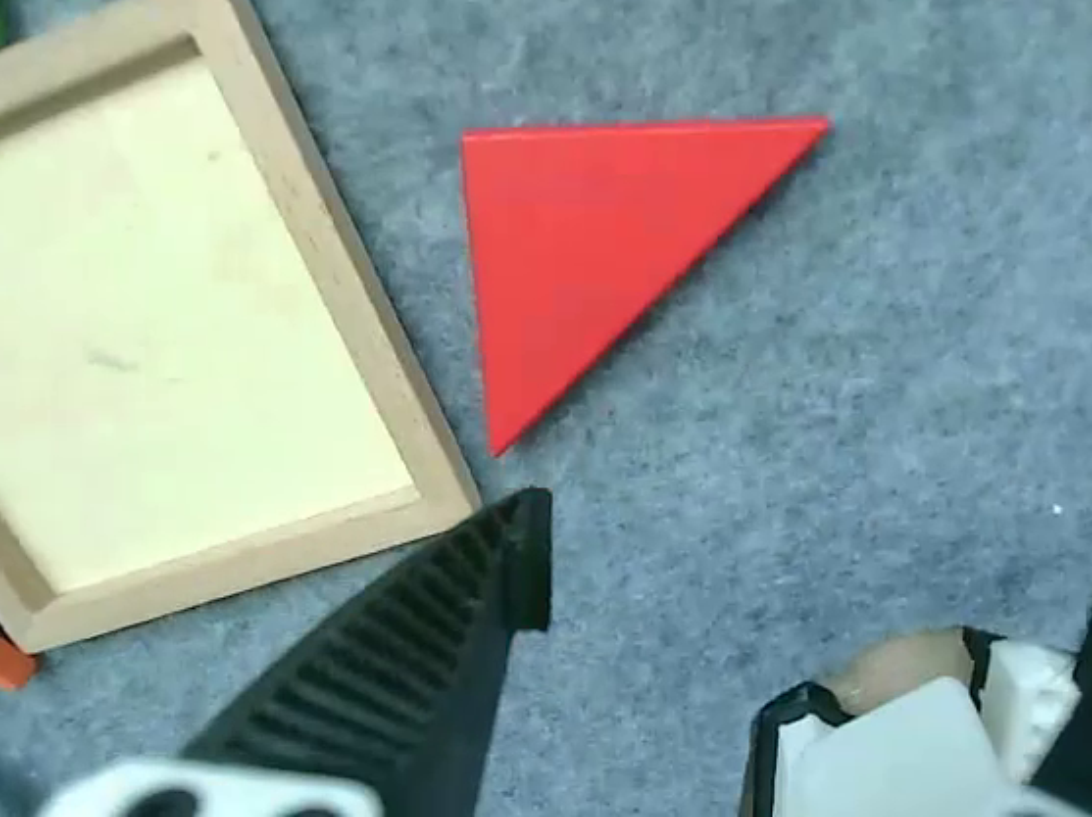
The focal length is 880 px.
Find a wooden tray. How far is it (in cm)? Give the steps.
Position in the image: (198, 414)
Edges: (13, 47), (242, 588)
Span in the image = √((242 − 13)² + (588 − 47)²) = 587 px
Real span ≈ 12.0 cm
Depth = focal length × real span ÷ span in the image = 880 × 12.0 ÷ 587 = 18.0 cm
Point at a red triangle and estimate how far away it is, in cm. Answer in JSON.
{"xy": [591, 218], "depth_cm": 16.6}
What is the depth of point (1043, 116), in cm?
16.3
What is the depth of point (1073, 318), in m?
0.17
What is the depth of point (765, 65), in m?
0.16
